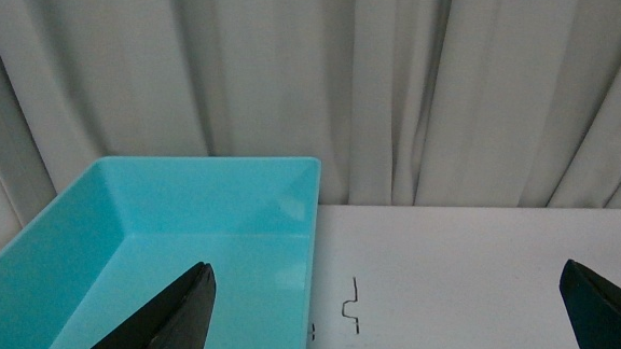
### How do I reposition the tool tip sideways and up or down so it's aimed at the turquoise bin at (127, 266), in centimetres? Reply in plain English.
Lining the jaws up with the turquoise bin at (127, 266) requires a translation of 24.1 cm left and 24.7 cm down.

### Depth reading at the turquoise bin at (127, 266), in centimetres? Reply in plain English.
From the viewpoint of this photo, the turquoise bin at (127, 266) is 46.2 cm away.

